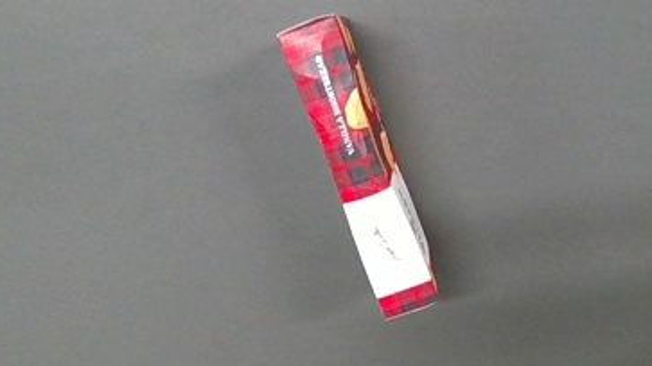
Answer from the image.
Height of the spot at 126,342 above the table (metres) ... 0.000
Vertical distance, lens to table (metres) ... 0.570
